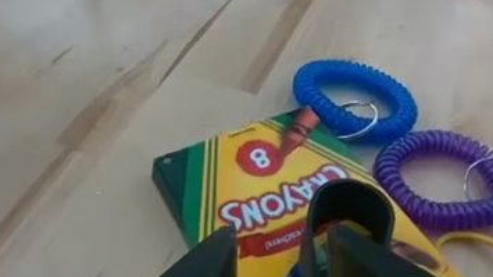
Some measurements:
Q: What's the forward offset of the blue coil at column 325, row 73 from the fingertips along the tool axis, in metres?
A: Roughly 0.118 metres.
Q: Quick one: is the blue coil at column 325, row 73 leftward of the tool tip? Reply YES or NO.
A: NO.
